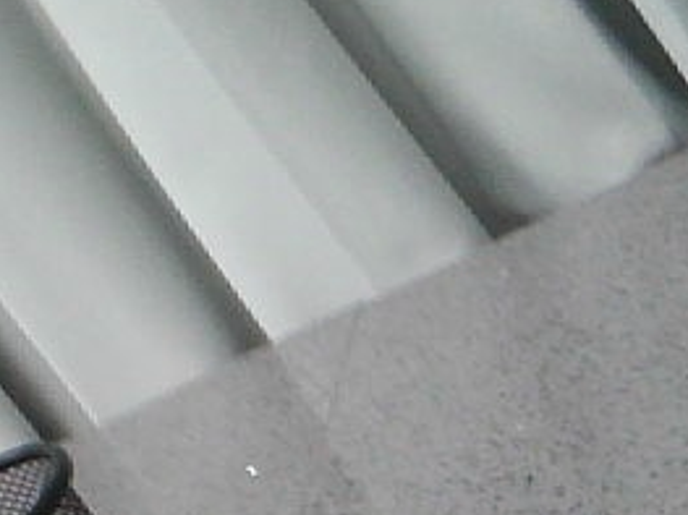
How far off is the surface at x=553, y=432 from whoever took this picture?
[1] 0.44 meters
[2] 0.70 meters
1

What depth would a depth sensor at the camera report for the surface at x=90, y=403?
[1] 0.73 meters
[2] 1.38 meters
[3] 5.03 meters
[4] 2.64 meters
1

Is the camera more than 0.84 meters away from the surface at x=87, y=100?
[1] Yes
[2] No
2

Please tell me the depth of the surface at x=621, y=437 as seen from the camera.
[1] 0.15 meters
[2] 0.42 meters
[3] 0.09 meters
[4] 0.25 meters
2

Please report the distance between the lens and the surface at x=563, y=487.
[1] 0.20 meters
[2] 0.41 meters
2

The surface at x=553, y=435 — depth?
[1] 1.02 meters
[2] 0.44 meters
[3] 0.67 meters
2

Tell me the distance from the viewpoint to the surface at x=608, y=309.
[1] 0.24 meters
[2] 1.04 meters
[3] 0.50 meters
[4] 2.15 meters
3

